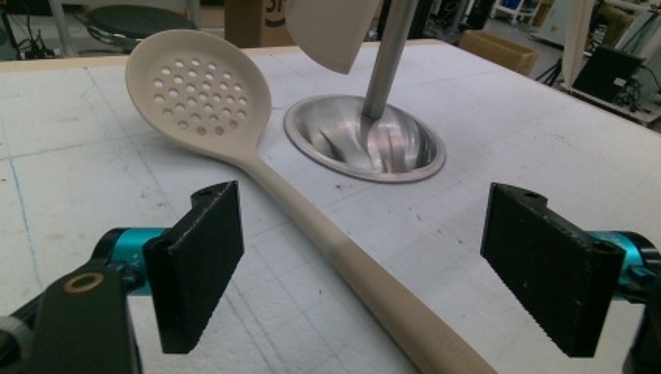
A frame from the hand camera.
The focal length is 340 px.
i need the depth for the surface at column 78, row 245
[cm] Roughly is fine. 17 centimeters
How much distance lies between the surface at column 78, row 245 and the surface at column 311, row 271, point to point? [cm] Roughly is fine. 12 centimeters
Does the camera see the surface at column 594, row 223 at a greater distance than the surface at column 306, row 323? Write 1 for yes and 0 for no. 1
